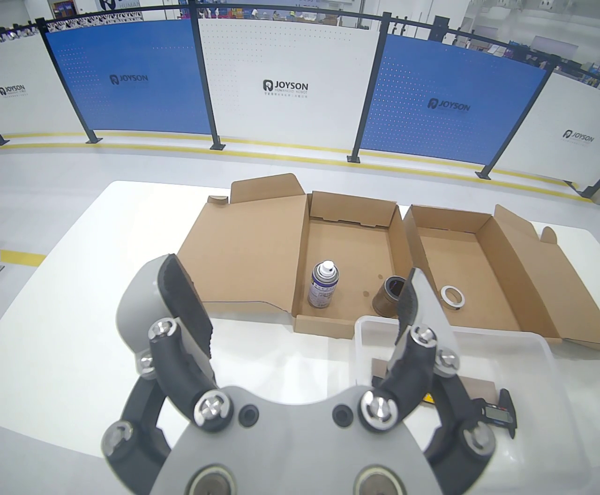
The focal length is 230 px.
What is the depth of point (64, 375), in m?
0.327
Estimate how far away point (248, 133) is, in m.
2.330
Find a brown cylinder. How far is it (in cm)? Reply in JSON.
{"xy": [384, 303], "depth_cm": 39.5}
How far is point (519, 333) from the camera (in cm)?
31.7
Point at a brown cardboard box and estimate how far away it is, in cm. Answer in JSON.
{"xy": [251, 251], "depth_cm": 44.9}
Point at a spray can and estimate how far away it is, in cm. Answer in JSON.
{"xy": [326, 275], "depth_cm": 35.1}
